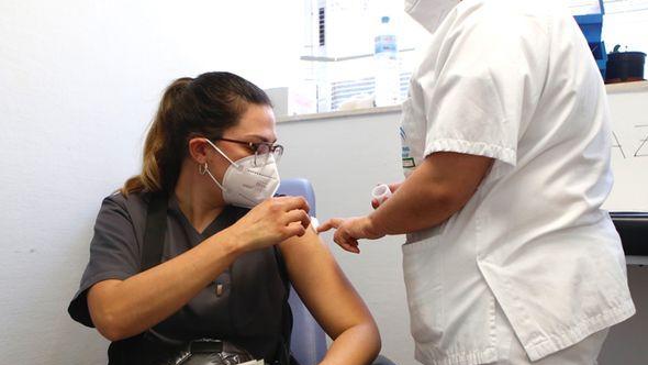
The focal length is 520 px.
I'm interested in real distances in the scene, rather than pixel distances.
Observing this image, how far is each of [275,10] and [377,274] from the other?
134 centimetres

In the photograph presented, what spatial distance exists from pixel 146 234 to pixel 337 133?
91cm

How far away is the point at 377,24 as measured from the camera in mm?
2334

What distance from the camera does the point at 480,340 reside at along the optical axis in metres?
0.83

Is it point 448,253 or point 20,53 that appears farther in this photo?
point 20,53

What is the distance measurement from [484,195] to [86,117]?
3.71ft

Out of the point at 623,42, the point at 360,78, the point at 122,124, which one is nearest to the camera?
the point at 122,124

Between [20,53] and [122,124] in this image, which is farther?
[122,124]

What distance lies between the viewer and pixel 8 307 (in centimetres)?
125

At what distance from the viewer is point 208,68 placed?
6.53ft

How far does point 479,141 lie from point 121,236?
73cm

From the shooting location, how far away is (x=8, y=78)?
1243 mm

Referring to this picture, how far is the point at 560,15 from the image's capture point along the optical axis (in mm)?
870

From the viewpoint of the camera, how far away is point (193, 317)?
105cm

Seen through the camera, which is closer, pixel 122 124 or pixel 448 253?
pixel 448 253

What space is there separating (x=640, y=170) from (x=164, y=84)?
1514 mm

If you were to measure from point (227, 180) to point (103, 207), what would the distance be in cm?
28

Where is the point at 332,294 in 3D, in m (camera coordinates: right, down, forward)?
(0.02, 0.23, 1.10)

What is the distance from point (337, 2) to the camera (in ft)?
8.00

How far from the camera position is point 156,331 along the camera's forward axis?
106cm

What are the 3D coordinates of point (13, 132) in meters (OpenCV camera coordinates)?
(-0.76, -0.12, 1.26)

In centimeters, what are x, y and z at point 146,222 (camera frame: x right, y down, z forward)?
(-38, 9, 112)

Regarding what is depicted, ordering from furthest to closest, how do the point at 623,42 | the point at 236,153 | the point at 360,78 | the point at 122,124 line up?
the point at 360,78 → the point at 623,42 → the point at 122,124 → the point at 236,153
